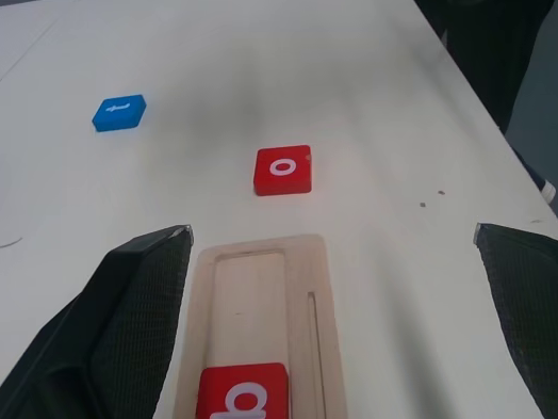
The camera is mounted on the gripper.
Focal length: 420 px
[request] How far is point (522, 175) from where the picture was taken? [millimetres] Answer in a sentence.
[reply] The estimated depth of point (522, 175) from the camera is 210 millimetres.
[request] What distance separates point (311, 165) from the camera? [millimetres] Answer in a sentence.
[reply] The distance between the lens and point (311, 165) is 233 millimetres.
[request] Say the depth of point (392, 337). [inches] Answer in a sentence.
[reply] Point (392, 337) is at a depth of 6.4 inches.
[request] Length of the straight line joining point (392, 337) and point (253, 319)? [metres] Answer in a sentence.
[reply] Going straight from point (392, 337) to point (253, 319) covers 0.055 metres.
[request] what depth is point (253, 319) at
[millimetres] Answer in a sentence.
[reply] Relative to the camera, point (253, 319) sits at a depth of 172 millimetres.
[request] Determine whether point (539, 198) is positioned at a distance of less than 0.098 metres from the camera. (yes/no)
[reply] No.
